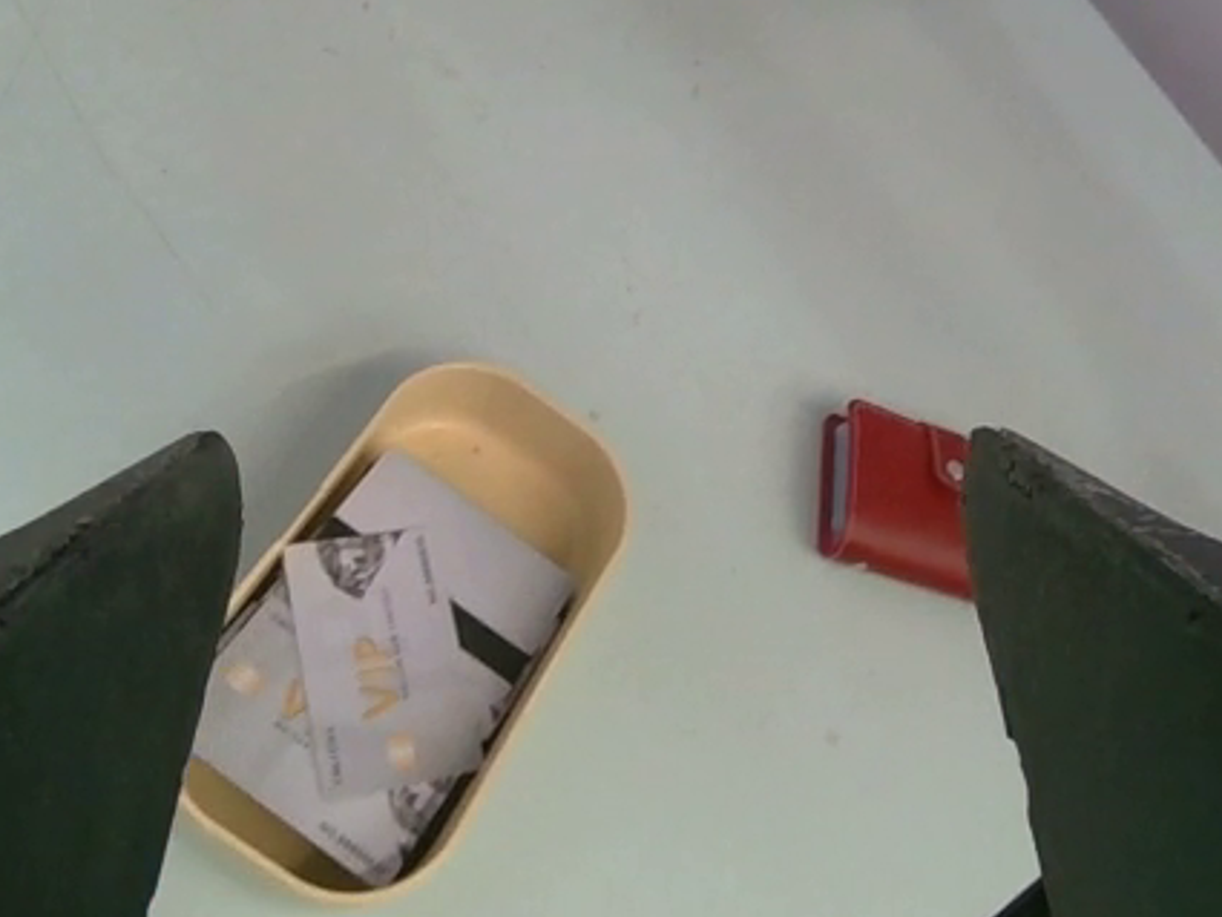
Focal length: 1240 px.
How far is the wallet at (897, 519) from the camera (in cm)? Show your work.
Physical size ≈ 7.1 cm
Opposite edges: (893, 577), (904, 419)
Size in pixels = √((904 − 893)² + (577 − 419)²) = 158 px
Depth = focal length × physical size ÷ size in pixels = 1240 × 7.1 ÷ 158 = 55.7 cm
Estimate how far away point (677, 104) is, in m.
0.64
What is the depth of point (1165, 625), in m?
0.09
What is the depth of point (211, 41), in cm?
55.0
